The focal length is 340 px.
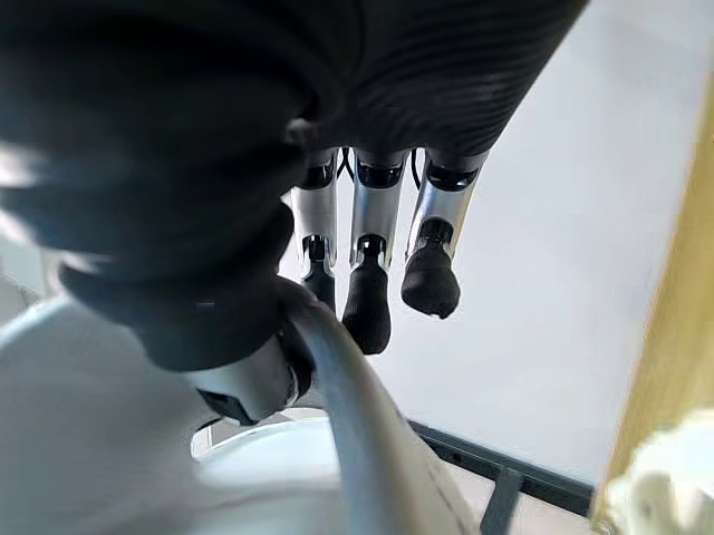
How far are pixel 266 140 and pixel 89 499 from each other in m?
0.098

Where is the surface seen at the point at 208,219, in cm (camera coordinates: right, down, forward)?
(-2.0, -0.9, 4.9)

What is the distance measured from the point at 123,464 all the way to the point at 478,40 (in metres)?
0.117

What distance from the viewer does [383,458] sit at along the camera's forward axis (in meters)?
0.066

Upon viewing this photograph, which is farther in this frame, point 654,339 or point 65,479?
point 654,339

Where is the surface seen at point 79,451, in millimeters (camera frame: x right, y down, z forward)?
(-66, 42, 81)

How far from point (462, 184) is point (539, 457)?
40.2 centimetres

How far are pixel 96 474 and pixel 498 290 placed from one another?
378 millimetres

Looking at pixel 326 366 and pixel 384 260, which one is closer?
pixel 326 366

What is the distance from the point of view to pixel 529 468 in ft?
1.269

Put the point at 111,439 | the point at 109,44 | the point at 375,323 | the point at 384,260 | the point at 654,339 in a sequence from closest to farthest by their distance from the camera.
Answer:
the point at 109,44 < the point at 111,439 < the point at 375,323 < the point at 384,260 < the point at 654,339

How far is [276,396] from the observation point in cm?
8.0

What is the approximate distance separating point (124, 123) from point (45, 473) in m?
0.089

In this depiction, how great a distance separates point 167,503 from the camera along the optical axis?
0.088 metres

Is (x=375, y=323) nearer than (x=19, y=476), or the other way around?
(x=19, y=476)

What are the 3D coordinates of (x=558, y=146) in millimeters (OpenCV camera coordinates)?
(198, -125, 317)

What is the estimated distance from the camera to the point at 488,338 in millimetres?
398

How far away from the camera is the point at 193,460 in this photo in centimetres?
8.9

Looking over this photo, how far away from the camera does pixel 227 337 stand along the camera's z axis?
0.208 ft

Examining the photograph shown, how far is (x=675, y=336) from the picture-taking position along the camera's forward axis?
0.825 ft

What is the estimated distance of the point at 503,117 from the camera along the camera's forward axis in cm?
7.3

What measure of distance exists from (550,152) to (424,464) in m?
0.346

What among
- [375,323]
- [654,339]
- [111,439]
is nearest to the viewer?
[111,439]
